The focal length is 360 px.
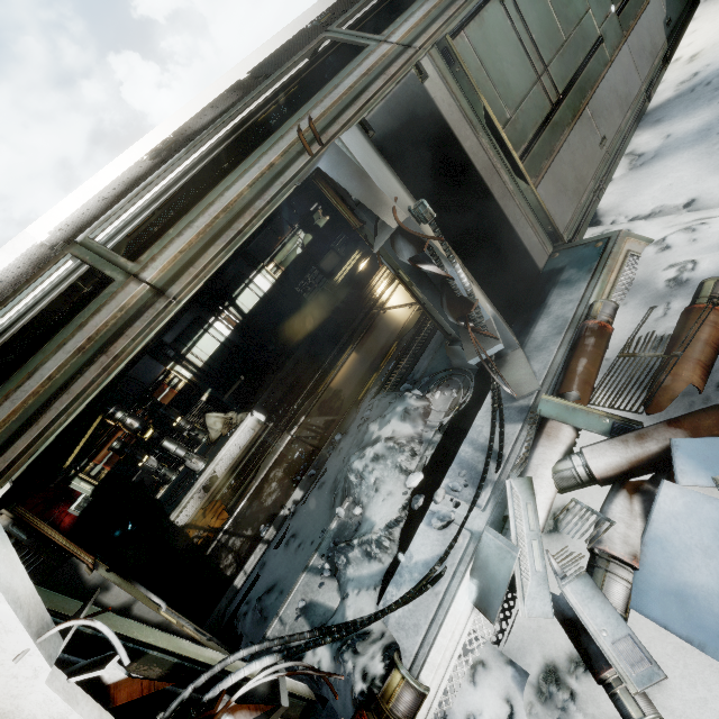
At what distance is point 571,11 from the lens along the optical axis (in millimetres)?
4625

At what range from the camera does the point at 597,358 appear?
10.5 feet

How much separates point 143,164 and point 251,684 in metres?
5.42

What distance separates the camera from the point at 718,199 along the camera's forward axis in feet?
12.8

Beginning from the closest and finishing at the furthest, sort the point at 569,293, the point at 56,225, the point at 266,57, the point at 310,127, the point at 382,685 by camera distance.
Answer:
the point at 382,685 < the point at 310,127 < the point at 569,293 < the point at 56,225 < the point at 266,57

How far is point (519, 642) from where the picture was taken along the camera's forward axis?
8.14 ft

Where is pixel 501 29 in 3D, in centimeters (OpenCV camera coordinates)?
(154, -358, 390)

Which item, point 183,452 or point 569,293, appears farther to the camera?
point 183,452

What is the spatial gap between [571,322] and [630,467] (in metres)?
1.61

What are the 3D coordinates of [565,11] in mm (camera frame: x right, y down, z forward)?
(2614, -4409, 4559)

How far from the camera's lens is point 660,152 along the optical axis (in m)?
4.85

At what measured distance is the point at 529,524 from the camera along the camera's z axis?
259 cm

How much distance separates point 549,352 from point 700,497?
1.72 m

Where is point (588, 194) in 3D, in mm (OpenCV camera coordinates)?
(3075, -2214, 4836)

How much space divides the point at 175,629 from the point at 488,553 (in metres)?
2.30

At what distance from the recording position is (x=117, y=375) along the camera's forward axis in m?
8.27

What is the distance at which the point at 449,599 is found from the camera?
2.68 meters

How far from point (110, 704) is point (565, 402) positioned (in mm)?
3542

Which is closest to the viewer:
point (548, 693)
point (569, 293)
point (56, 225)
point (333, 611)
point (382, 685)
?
point (548, 693)

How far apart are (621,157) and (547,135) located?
75.3 inches

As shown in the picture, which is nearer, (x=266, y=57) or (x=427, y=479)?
(x=427, y=479)

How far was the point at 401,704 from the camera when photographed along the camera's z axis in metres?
2.33
